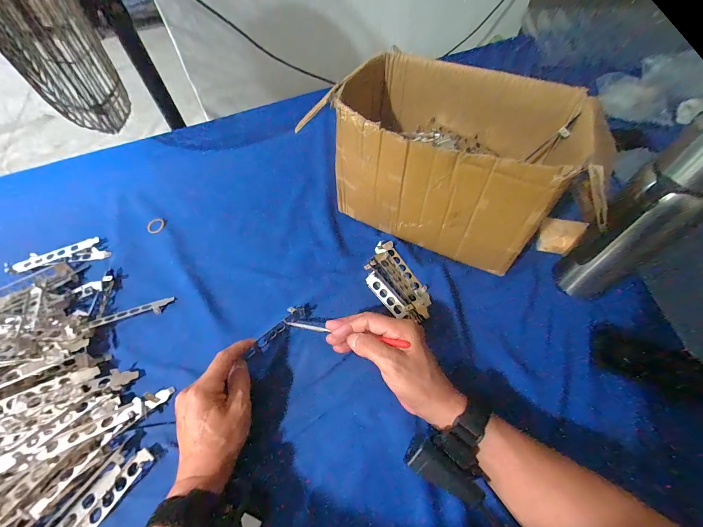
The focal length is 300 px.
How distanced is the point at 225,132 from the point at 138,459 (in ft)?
2.177

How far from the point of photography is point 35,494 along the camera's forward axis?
1.006ft

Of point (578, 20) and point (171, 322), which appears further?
point (578, 20)

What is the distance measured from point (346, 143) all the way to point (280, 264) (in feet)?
0.691

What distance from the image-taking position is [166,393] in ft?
1.234

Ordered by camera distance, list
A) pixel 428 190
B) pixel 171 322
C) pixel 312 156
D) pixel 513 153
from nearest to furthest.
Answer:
pixel 428 190, pixel 171 322, pixel 513 153, pixel 312 156

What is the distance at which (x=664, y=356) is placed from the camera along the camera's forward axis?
0.362m

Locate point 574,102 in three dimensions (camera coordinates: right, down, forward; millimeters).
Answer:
(284, -204, 384)

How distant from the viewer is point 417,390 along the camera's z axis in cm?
29.8

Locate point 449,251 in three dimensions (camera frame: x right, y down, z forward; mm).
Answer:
(148, -17, 457)

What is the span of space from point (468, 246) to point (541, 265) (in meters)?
0.131

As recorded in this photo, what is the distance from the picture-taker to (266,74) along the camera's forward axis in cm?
95.1

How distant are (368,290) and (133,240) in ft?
1.369

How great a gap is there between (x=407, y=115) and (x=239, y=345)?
1.487ft

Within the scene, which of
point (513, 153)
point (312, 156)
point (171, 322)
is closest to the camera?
point (171, 322)

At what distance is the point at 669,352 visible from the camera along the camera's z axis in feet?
1.175

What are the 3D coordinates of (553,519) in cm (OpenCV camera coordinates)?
(17.3, 22.0, 26.0)

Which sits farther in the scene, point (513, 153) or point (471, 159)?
point (513, 153)

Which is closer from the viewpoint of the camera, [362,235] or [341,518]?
[341,518]

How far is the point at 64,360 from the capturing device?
387 millimetres

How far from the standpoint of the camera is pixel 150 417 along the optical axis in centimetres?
36.2

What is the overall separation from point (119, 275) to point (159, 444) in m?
0.273

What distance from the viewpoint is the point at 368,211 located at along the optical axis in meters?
0.477
